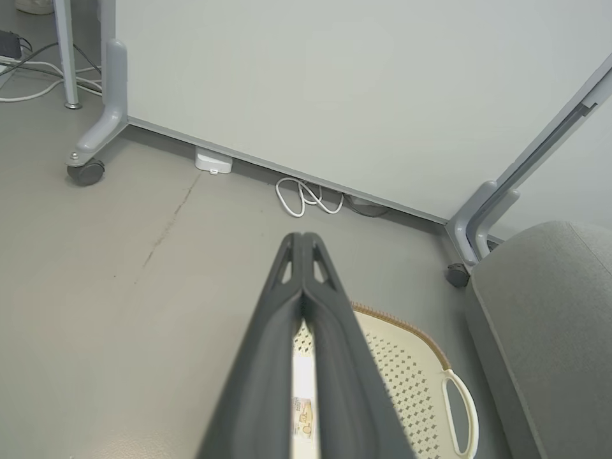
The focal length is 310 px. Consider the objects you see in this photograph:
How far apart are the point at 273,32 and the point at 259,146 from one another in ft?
0.85

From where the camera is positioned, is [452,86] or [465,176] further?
[465,176]

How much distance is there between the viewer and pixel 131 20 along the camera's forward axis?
59.3 centimetres

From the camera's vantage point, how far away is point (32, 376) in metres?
0.41

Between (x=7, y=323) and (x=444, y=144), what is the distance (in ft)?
2.96

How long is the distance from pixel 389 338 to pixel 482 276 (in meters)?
0.30

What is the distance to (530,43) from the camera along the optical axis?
1.918ft

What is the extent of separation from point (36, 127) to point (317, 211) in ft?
2.35

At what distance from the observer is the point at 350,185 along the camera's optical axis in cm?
85.0

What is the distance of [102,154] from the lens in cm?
72.7

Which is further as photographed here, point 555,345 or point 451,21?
point 451,21

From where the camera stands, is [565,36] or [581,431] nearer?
[581,431]

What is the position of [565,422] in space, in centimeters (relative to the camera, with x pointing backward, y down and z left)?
(-42.1, 27.5, -36.9)

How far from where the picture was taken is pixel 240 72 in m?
0.66

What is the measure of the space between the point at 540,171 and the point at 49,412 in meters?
1.10

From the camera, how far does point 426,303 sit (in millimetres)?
760

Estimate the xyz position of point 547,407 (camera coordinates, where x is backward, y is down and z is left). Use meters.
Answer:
(-0.451, 0.269, -0.364)

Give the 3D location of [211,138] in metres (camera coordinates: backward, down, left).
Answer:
(-0.770, -0.227, 0.235)

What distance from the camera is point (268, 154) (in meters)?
0.79

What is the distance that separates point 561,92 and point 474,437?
0.72 meters

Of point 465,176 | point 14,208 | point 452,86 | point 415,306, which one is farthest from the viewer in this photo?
point 465,176

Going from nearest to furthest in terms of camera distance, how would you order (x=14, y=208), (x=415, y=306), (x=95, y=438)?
(x=95, y=438) → (x=14, y=208) → (x=415, y=306)

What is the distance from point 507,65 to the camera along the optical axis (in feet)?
2.03
